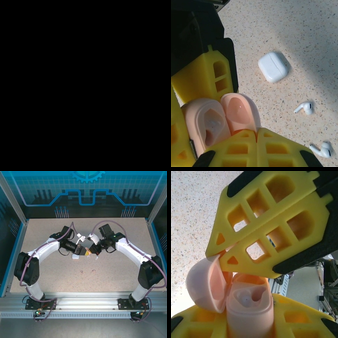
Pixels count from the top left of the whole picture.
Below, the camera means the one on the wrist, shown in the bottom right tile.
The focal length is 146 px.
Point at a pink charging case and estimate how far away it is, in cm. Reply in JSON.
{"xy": [250, 308], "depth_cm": 6.1}
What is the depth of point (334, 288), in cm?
299.9
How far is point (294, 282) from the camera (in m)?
0.578
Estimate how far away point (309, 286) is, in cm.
71.0
